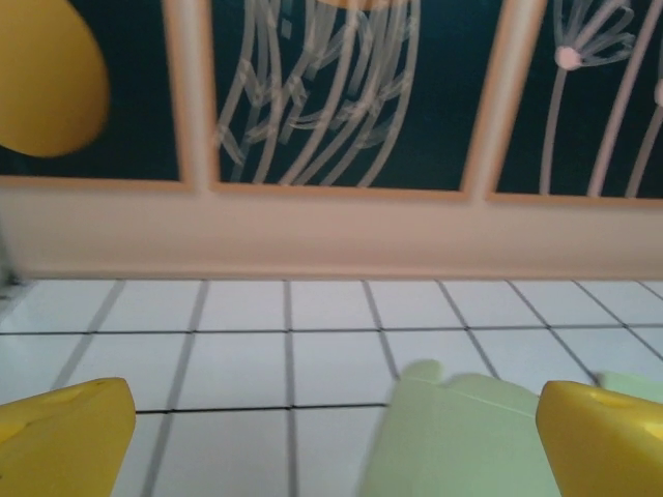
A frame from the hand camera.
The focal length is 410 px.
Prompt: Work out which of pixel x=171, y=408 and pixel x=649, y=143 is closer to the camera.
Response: Pixel x=171, y=408.

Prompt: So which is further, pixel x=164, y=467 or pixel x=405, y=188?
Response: Pixel x=405, y=188.

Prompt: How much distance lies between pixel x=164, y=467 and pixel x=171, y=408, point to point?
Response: About 2.1 inches.

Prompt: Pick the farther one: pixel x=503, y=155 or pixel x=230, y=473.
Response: Pixel x=503, y=155.

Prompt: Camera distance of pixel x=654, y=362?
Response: About 16.9 inches.

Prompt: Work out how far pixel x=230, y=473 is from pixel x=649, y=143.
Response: About 24.1 inches.

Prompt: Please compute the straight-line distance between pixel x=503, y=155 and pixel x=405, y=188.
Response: About 5.1 inches.

